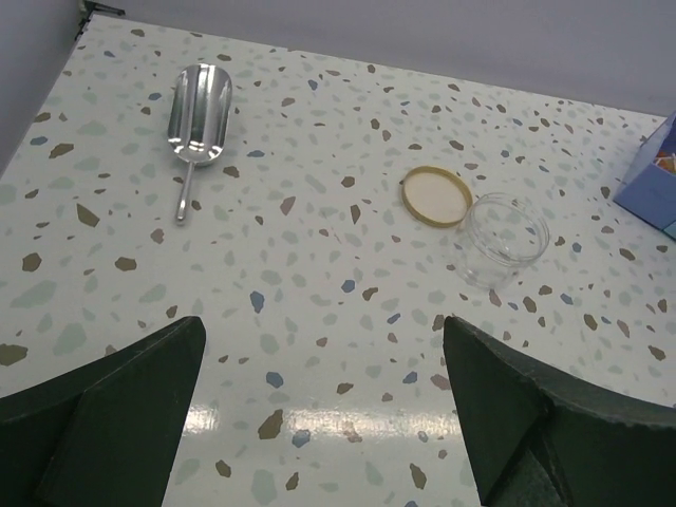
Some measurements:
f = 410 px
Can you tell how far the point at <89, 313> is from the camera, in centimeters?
34.2
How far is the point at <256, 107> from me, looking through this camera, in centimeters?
51.1
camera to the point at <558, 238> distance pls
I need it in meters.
0.499
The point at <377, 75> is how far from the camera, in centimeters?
59.7
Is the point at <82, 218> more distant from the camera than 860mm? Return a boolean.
False
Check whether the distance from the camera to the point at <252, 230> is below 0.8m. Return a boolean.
True
